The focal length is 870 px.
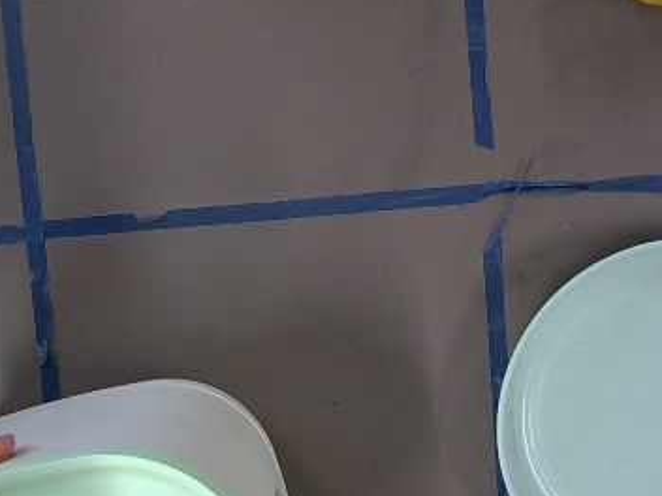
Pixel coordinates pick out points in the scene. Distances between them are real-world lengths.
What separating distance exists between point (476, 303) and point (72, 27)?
0.850ft

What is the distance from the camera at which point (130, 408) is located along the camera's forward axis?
1.291 feet

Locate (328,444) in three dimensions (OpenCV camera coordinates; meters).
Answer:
(-0.001, 0.108, 0.479)

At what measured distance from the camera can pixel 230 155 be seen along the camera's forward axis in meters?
0.462

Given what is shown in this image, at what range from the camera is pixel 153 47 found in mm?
456

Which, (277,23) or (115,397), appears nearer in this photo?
(115,397)

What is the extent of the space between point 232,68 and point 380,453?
0.223 m

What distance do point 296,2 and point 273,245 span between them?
128 mm

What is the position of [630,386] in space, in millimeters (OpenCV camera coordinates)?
(161, 74, 464)

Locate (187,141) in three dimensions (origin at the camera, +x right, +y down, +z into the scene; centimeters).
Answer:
(-7.6, -5.6, 46.2)

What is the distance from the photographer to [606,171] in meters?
0.460

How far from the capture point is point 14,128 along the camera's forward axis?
0.463 metres

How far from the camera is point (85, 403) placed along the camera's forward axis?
1.372ft

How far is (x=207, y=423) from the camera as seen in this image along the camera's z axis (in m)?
0.389

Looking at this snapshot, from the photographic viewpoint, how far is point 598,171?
18.11 inches

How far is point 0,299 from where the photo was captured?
474 mm

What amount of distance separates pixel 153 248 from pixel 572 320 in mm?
226

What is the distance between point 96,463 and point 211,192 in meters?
0.183

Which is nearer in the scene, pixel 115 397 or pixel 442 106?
pixel 115 397

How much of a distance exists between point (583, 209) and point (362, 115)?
12.9 centimetres

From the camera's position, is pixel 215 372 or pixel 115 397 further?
pixel 215 372
